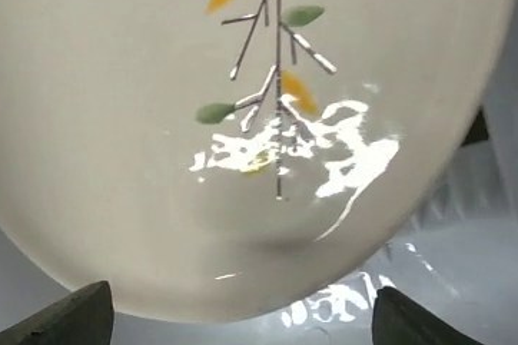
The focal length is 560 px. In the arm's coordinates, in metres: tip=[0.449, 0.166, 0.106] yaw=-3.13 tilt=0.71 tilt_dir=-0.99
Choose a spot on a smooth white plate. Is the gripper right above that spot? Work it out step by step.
Smooth white plate: pixel (77, 53)
Going straight down, the gripper lands at: (279, 266)
Offset right in the image: about -0.083 m
Offset up in the image: about 0.064 m
Image right, in the arm's axes = (cos(yaw), sin(yaw)) = (cos(-3.13), sin(-3.13)) = (-1.000, -0.012)
Image up, in the arm's axes = (-sin(yaw), cos(yaw)) = (0.012, -1.000)
Move = offset right * image right + offset up * image up = -0.083 * (-1.000, -0.012) + 0.064 * (0.012, -1.000) = (0.084, -0.063) m
Goal = tip + move = (0.449, 0.166) + (0.084, -0.063) = (0.533, 0.103) m
Length of the move = sqrt(0.084^2 + (-0.063)^2) = 0.105 m
Lined up (within 0.02 m)? 0.105 >= 0.02, so no
